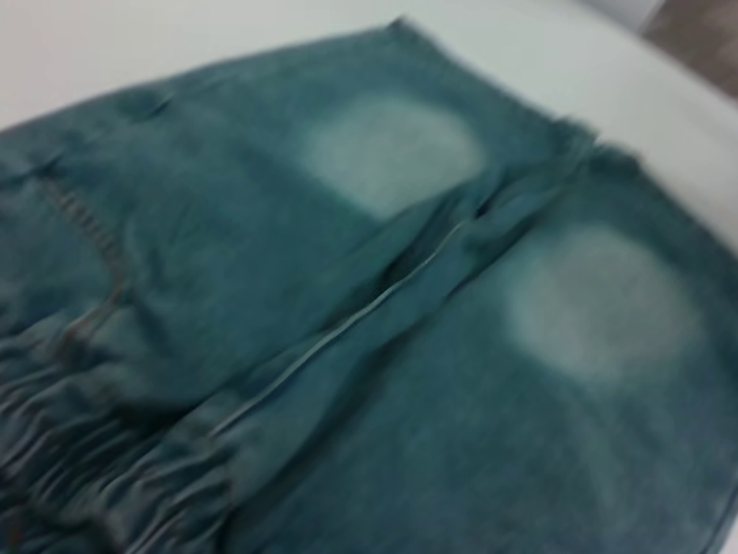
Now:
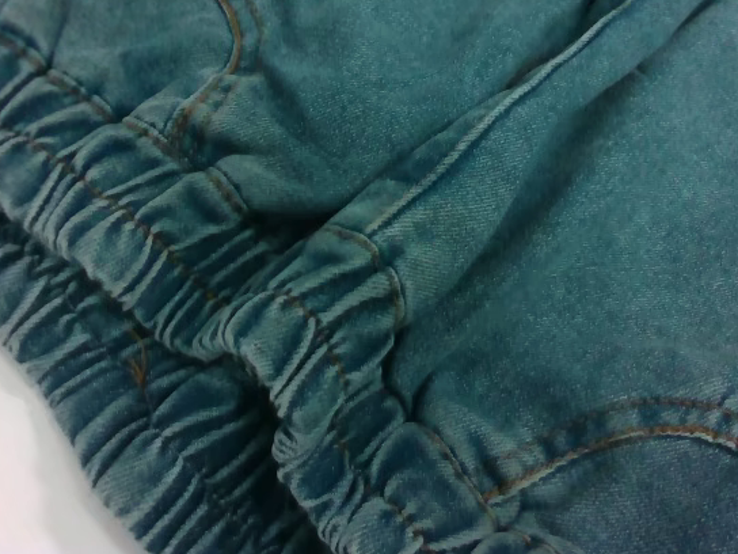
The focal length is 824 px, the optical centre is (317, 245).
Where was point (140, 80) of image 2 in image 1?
[36, 306]
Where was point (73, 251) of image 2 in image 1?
out of view
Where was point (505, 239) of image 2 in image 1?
[320, 440]
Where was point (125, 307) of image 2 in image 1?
[8, 475]
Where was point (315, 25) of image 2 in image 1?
[178, 276]
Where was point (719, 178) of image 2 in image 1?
[482, 405]
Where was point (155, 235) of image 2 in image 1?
[38, 420]
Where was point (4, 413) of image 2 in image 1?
out of view
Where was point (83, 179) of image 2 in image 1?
out of view
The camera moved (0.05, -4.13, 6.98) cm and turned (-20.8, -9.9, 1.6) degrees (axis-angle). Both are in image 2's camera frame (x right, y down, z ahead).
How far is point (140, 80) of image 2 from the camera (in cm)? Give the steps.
In image 1: (36, 306)
Lens distortion: small
Without the rotation = (36, 306) rotated by (20.8, 9.9, -1.6) degrees = (179, 9)
Parallax in y = 9 - 80 = -71 px
Pixels from centre = 9 - 245 = -236 px
Depth = (focal length · move down - pixels from centre · move ahead) / parallax = (824 · (-4.13) - (-236) · 6.98) / (-71) = (-3403.12 - (-1647.28)) / (-71) = -1755.84 / (-71) = 24.7 cm
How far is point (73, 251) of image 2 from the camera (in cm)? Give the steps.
In image 1: out of view, so can't triangulate
Depth ≈ 21.2 cm
